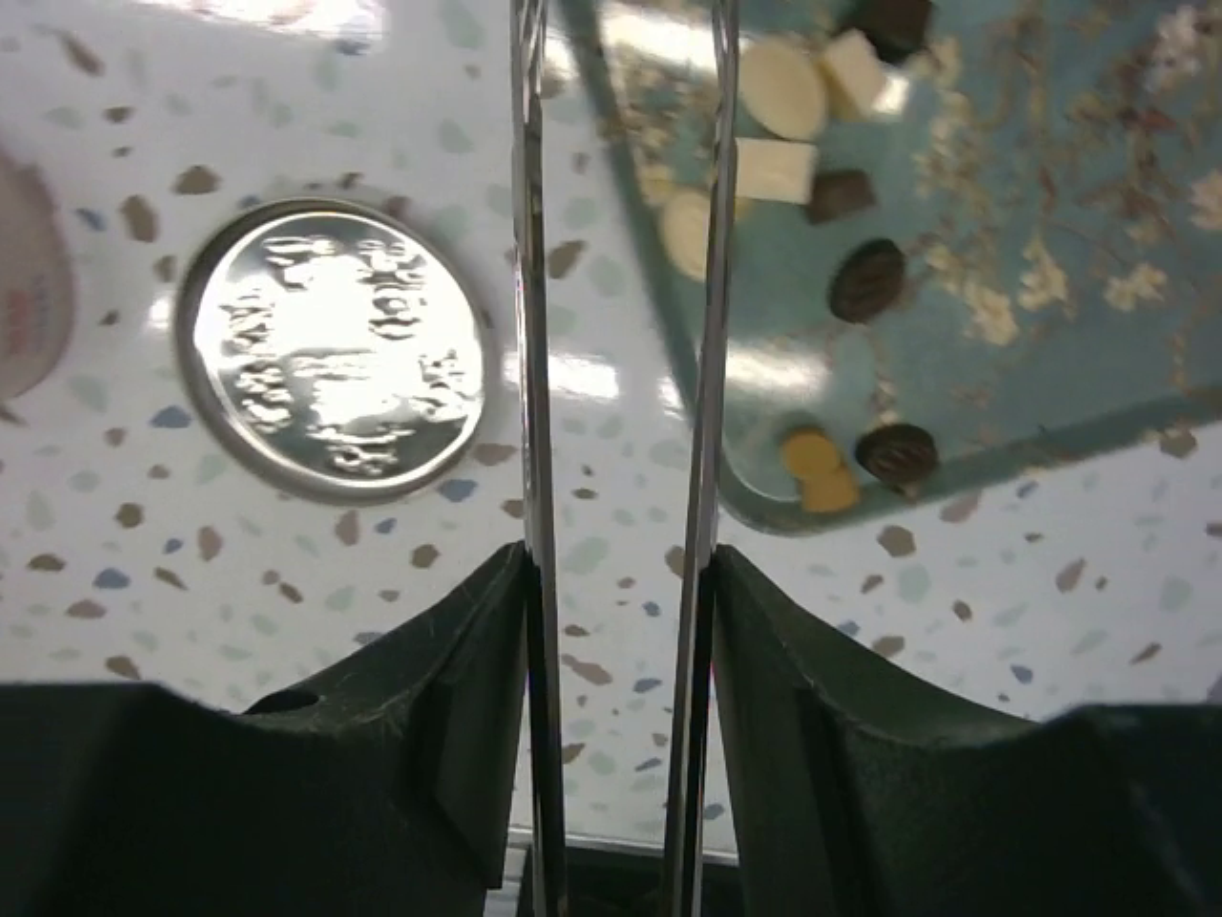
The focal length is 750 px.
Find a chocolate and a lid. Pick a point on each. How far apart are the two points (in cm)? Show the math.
Chocolate: pixel (867, 281), depth ≈ 30.0 cm
Lid: pixel (329, 335), depth ≈ 32.8 cm
Offset across the image ≈ 22.7 cm
Depth offset = 32.8 - 30.0 = 2.8 cm
Distance = √(offset across the image² + depth offset²) = √(22.7² + 2.8²) = 22.9 cm
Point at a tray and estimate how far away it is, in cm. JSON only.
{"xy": [1041, 161], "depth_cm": 29.4}
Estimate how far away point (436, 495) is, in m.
0.362
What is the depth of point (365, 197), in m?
0.306
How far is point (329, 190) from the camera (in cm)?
30.5
